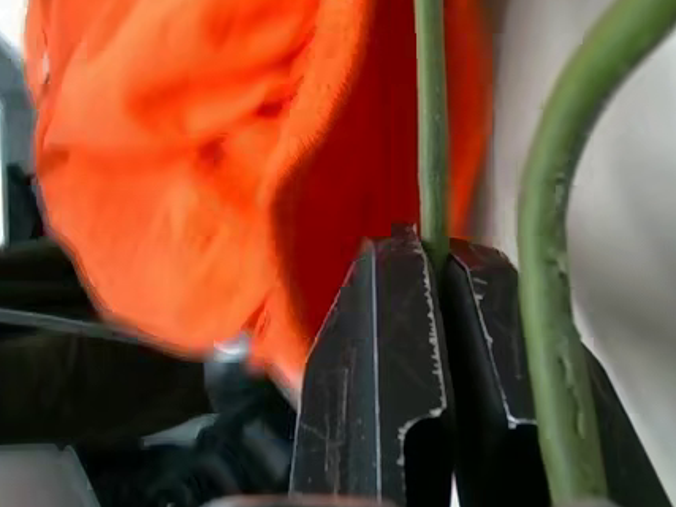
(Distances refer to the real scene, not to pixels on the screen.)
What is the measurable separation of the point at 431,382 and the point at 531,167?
0.073 feet

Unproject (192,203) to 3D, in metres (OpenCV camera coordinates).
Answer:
(-0.038, -0.013, 0.168)

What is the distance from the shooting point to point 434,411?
0.057 meters

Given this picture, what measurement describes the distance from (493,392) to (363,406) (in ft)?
0.041

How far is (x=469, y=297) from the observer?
6.9 cm

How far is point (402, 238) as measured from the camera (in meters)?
0.079

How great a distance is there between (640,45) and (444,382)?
3.6 cm

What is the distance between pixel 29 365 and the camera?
33.24 inches

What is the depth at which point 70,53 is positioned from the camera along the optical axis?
0.810 feet

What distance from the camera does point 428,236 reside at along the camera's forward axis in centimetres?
8.5

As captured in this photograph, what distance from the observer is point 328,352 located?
0.230 ft

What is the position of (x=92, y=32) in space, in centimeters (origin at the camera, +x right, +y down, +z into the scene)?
(-8.7, -7.9, 22.4)

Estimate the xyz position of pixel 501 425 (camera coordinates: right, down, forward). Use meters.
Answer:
(0.015, 0.016, 0.058)

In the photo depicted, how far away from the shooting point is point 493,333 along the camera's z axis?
6.4 cm

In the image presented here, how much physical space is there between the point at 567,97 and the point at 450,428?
32mm

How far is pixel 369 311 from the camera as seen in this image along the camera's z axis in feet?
0.223
